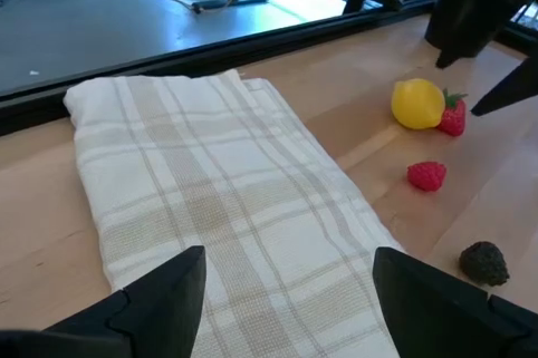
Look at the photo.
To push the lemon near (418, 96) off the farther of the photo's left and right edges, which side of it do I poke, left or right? right
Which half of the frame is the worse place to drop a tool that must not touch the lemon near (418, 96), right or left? right
